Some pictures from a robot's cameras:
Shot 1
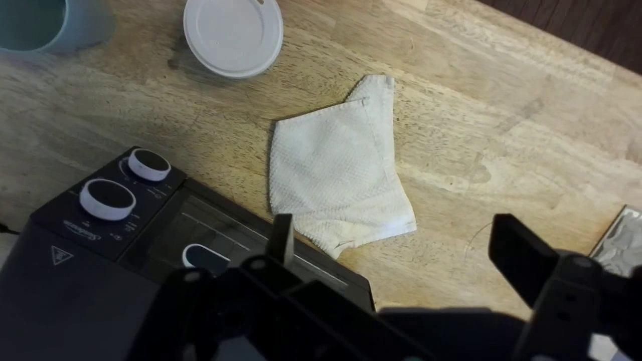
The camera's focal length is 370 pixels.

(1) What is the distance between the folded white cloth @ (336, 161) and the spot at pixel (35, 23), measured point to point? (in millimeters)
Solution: ~349 mm
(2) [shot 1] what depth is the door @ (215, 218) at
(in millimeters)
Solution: Close to 433 mm.
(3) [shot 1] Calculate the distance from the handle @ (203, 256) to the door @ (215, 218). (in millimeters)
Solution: Best guess: 128 mm.
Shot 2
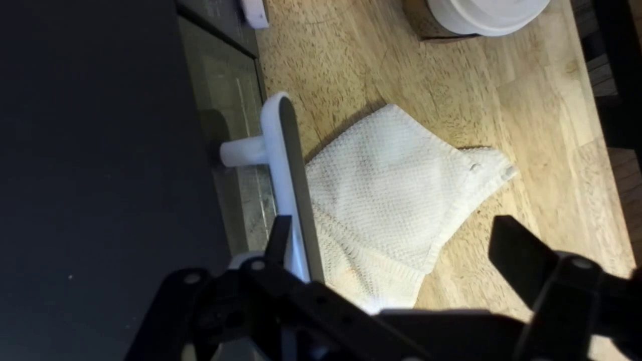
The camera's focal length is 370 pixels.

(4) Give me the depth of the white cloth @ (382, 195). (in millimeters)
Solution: 378 mm, roughly.
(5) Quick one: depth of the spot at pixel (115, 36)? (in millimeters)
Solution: Its depth is about 143 mm.
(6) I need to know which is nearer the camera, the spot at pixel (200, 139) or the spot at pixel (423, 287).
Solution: The spot at pixel (200, 139), by the look of it.
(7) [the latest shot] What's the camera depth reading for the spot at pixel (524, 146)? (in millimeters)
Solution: Maybe 405 mm.
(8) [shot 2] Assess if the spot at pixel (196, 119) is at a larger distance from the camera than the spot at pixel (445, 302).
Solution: No.
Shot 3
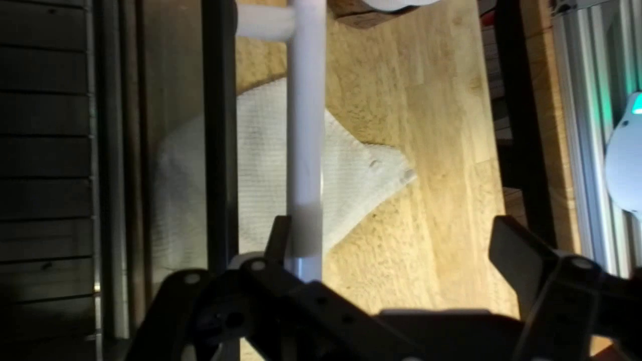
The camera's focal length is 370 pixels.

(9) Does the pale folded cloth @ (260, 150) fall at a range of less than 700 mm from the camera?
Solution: Yes.
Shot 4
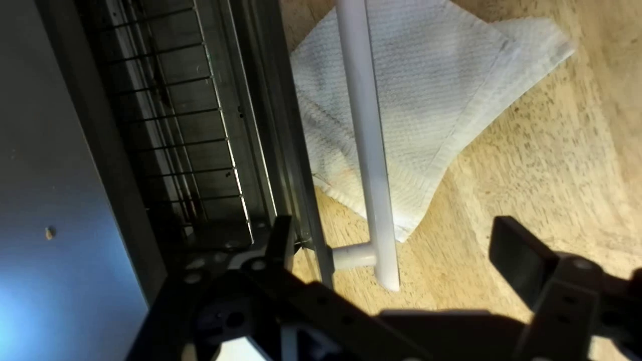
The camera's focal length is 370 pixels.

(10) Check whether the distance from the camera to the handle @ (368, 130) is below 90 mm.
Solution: No.
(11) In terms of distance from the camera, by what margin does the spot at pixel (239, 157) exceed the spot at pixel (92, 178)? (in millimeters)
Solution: 133 mm behind.
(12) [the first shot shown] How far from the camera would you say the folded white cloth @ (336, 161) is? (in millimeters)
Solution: Somewhere near 486 mm.
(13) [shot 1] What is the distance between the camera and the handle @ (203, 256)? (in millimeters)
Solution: Looks like 309 mm.
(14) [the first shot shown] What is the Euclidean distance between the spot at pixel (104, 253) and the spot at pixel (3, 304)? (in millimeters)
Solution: Roughly 86 mm in a straight line.
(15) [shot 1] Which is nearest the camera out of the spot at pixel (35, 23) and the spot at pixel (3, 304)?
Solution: It looks like the spot at pixel (3, 304) is nearer.
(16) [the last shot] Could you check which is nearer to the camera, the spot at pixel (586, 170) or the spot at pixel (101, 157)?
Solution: I'd say the spot at pixel (101, 157).
